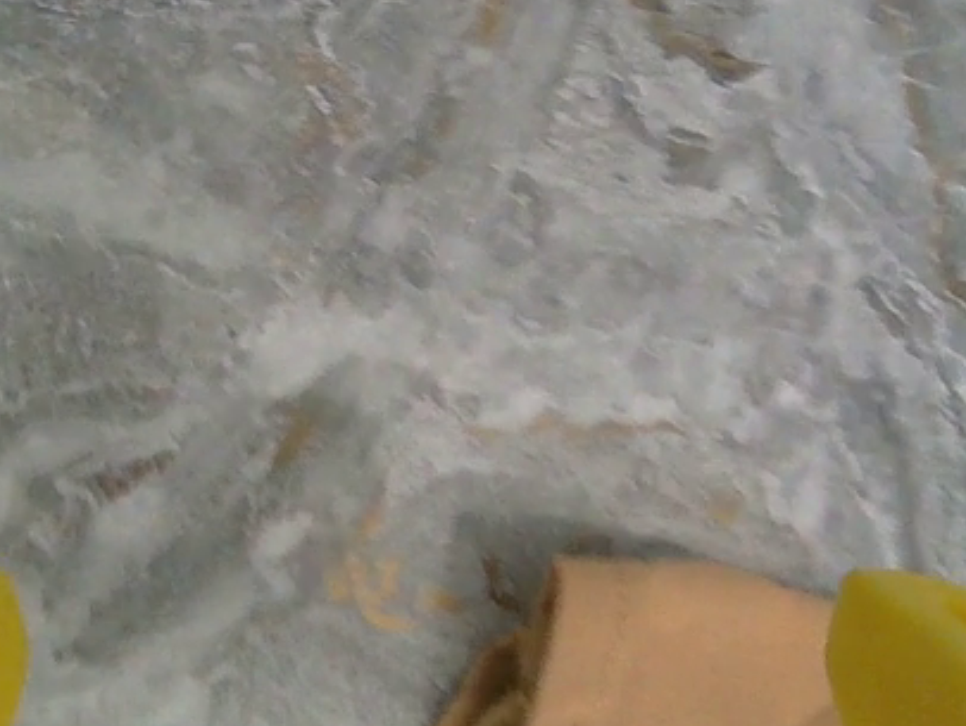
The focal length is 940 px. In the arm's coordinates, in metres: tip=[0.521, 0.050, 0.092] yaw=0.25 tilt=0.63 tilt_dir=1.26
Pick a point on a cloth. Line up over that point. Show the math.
Cloth: at (655, 710)
Going straight down, the gripper lands at: (272, 507)
Error right in the picture ~ 0.075 m
Error up in the picture ~ -0.044 m
Picture right, in the arm's axes = (cos(yaw), sin(yaw)) = (cos(0.25), sin(0.25)) = (0.969, 0.247)
Picture up, in the arm's axes = (-sin(yaw), cos(yaw)) = (-0.247, 0.969)
Move = error right * picture right + error up * picture up = 0.075 * (0.969, 0.247) + (-0.044) * (-0.247, 0.969) = (0.084, -0.024) m
Target = tip + move = (0.521, 0.050) + (0.084, -0.024) = (0.605, 0.026) m
Distance to move = sqrt(0.084**2 + (-0.024)**2) = 0.087 m
Lined up before moving (within 0.02 m)? 0.087 >= 0.02, so no
